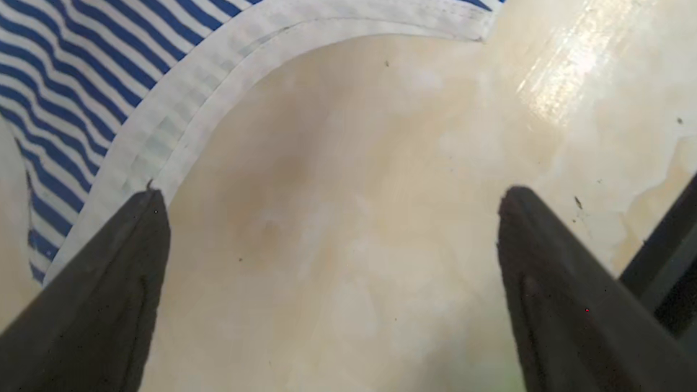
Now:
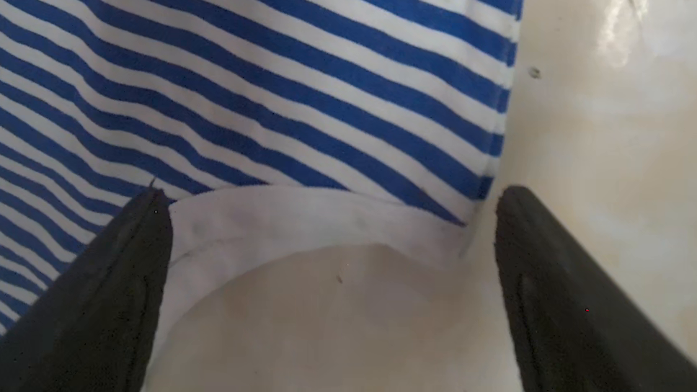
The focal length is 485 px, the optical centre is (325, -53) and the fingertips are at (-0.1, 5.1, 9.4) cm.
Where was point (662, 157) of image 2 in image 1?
[603, 0]
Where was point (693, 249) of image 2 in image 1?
[610, 63]
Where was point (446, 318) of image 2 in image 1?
[452, 99]
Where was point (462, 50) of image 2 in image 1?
out of view
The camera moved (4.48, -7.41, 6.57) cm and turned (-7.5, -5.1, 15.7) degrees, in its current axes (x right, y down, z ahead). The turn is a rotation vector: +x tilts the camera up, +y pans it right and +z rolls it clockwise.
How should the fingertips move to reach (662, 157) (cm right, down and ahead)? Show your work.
In image 1: (603, 0)
Lens distortion: small
With the camera's turn undone = (603, 0) rotated by (7.5, 5.1, -15.7) degrees = (660, -150)
Disparity in y = -150 - 157 = -307 px
Pixels from centre = -150 - (-53) = -97 px
Depth = (focal length × move down - pixels from centre × move ahead) / disparity = (485 × (-7.41) - (-97) × 6.57) / (-307) = (-3593.85 - (-637.29)) / (-307) = -2956.56 / (-307) = 9.6 cm
Right of the camera ≈ 6.7 cm
Down from the camera ≈ 3.9 cm
Offset = (right, down, depth) - fingertips = (6.7, 3.9, 9.6) - (-0.1, 5.1, 9.4) = (6.8, -1.2, 0.2) cm
Between the fingers? no
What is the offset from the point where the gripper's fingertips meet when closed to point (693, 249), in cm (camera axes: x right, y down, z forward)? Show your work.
In image 1: (610, 63)
Lens distortion: small
With the camera's turn undone = (610, 63) rotated by (7.5, 5.1, -15.7) degrees = (681, -87)
Disparity in y = -87 - 249 = -336 px
Pixels from centre = -87 - (-53) = -34 px
Depth = (focal length × move down - pixels from centre × move ahead) / disparity = (485 × (-7.41) - (-34) × 6.57) / (-336) = (-3593.85 - (-223.38)) / (-336) = -3370.47 / (-336) = 10.0 cm
Right of the camera ≈ 7.6 cm
Down from the camera ≈ 5.9 cm
Offset = (right, down, depth) - fingertips = (7.6, 5.9, 10.0) - (-0.1, 5.1, 9.4) = (7.7, 0.8, 0.6) cm
Between the fingers? no
